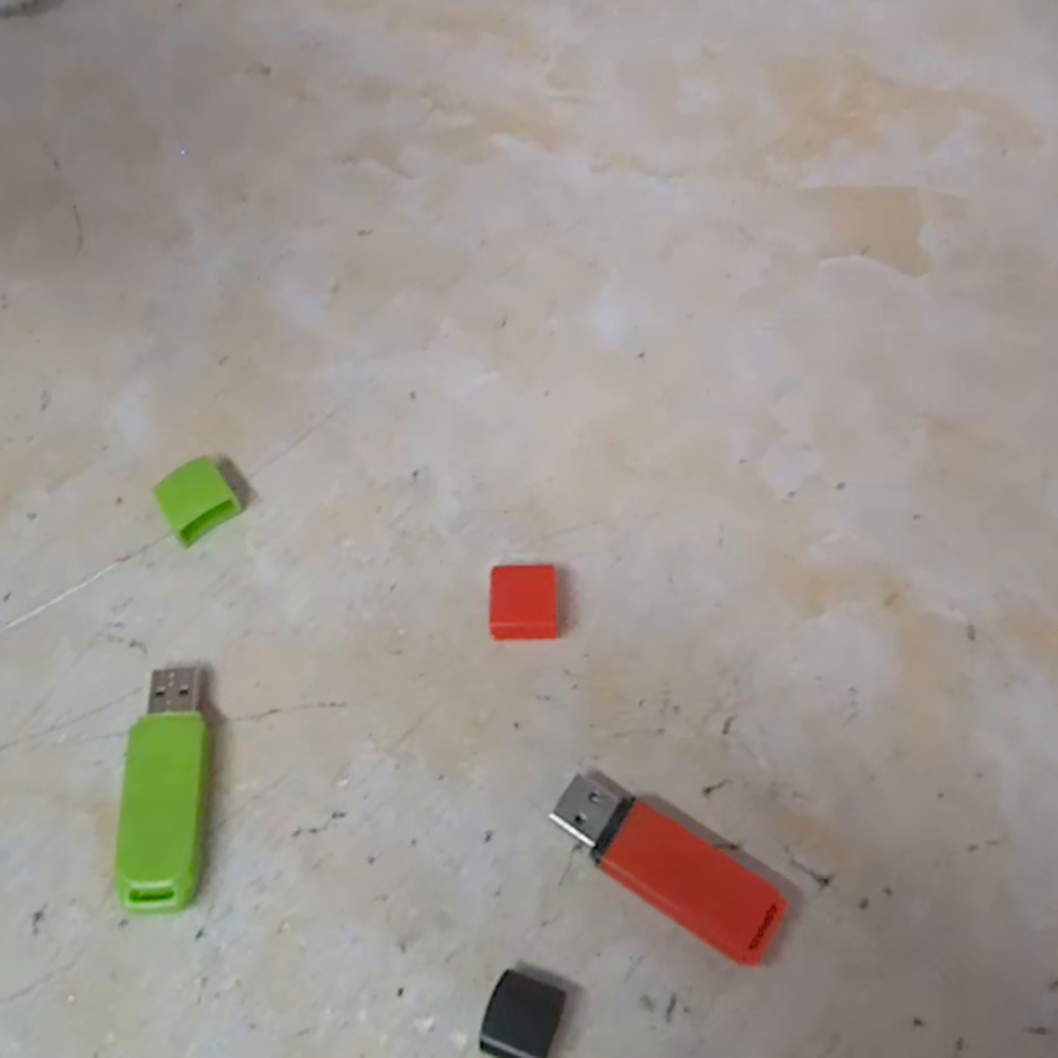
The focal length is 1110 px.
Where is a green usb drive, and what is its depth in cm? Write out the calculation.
Pixel: (171, 739)
Edges: (154, 911), (172, 669)
Size in pixels = √((172 - 154)² + (911 - 669)²) = 243 px
Physical size ≈ 5.6 cm
Distance from the camera = focal length · physical size / size in pixels = 1110 · 5.6 / 243 = 25.6 cm
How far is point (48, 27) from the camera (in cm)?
38.5
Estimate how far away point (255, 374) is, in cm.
31.7
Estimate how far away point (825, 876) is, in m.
0.247
